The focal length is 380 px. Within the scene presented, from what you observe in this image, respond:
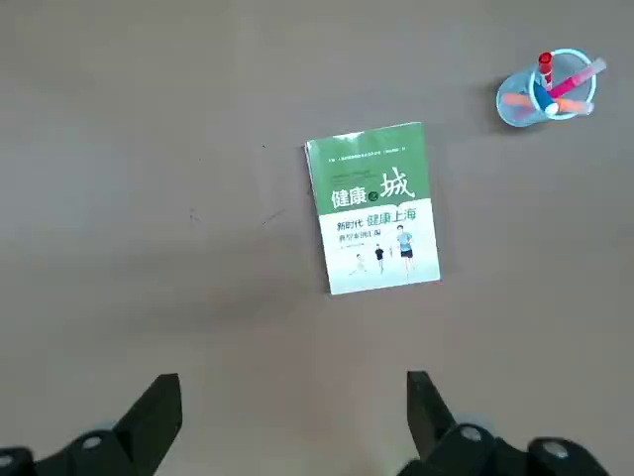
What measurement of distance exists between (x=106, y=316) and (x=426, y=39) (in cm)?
68.8

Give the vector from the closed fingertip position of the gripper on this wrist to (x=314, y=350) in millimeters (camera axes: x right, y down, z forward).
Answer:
(2, 136, 503)

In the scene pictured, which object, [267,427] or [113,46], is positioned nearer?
[113,46]

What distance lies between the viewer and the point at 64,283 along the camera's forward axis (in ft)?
2.088

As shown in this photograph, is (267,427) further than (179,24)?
Yes

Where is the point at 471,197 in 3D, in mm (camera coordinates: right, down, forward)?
(249, -68, 624)

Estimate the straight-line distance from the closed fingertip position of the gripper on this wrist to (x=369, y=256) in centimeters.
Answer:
45.0

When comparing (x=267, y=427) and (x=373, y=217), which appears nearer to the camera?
(x=373, y=217)

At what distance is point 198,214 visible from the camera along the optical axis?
62.3 centimetres

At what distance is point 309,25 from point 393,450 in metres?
0.732

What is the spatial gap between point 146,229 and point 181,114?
0.194m

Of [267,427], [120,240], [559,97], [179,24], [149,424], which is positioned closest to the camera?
[149,424]

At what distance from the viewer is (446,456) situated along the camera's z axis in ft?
0.290

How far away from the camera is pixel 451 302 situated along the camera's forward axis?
0.649 meters

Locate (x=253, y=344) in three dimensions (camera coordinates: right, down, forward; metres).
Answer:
(-0.112, 0.179, 0.656)

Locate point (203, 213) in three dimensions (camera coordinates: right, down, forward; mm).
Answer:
(-186, -42, 623)

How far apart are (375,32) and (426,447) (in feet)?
1.995

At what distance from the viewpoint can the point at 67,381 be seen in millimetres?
662

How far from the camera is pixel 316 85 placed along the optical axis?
0.595m

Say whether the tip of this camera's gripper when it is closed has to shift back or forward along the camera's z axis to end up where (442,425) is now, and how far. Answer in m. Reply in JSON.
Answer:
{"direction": "back", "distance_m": 0.051}

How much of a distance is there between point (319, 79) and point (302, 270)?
303 mm

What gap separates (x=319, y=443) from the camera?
0.685m

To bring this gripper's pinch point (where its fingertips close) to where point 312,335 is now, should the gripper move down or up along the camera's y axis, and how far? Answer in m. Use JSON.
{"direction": "down", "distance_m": 0.109}

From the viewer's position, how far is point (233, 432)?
2.230 feet

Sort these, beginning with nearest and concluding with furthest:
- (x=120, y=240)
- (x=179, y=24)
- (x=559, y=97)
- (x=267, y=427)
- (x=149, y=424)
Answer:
1. (x=149, y=424)
2. (x=559, y=97)
3. (x=179, y=24)
4. (x=120, y=240)
5. (x=267, y=427)

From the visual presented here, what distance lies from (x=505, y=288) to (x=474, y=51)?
0.386 metres

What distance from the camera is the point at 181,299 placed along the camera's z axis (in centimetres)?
64.3
